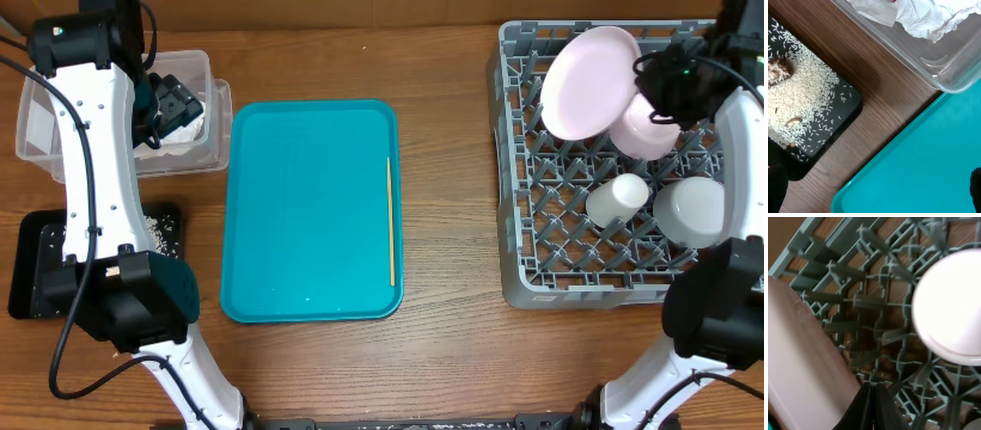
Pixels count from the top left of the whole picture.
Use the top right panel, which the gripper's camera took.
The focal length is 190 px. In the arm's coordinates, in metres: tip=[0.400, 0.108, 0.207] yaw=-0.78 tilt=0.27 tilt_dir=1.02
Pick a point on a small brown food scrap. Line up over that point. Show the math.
Small brown food scrap: at (773, 70)
Where the gripper would land: (887, 102)
Gap right in the image ~ -0.169 m
Gap up in the image ~ 0.049 m
Image right, in the arm's axes = (cos(yaw), sin(yaw)) = (cos(-0.78), sin(-0.78)) = (0.711, -0.703)
Image up, in the arm's axes = (-sin(yaw), cos(yaw)) = (0.703, 0.711)
Move = gap right * image right + gap up * image up = -0.169 * (0.711, -0.703) + 0.049 * (0.703, 0.711) = (-0.086, 0.154) m
Target = tip + move = (0.400, 0.108) + (-0.086, 0.154) = (0.314, 0.262) m
Distance to move = sqrt((-0.086)**2 + 0.154**2) = 0.176 m
Lined up before the move (within 0.02 m)? 0.176 >= 0.02, so no
